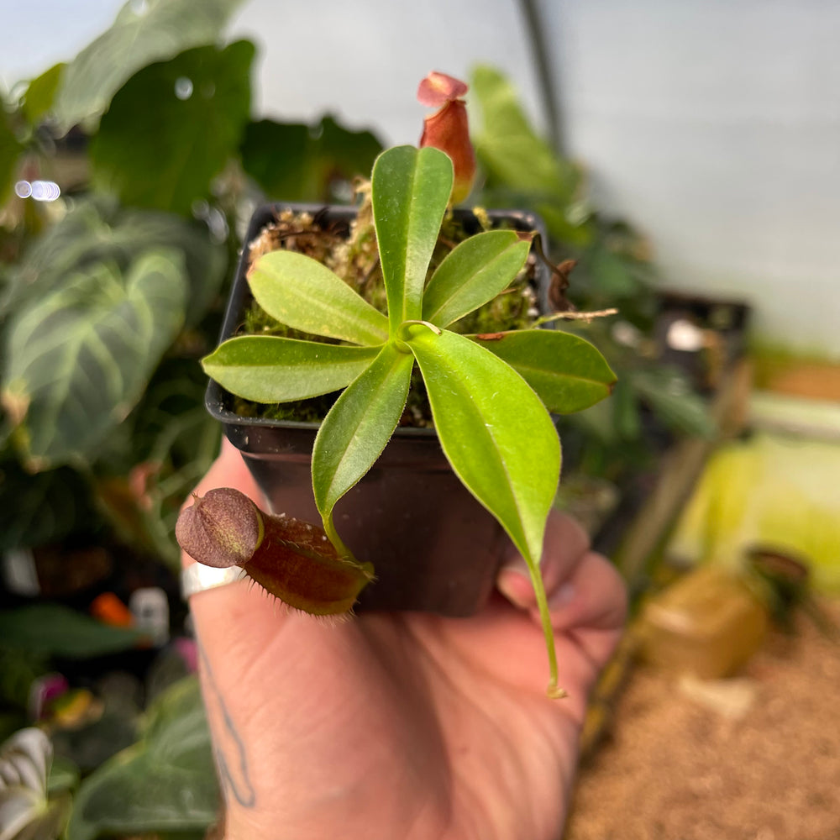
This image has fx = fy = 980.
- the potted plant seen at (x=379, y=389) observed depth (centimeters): 18.7
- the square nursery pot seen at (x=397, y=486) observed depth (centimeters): 22.3
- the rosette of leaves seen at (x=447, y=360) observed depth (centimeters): 18.2
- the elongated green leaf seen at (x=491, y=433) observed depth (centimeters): 17.2
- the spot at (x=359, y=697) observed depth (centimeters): 27.1
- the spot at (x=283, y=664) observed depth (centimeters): 26.3
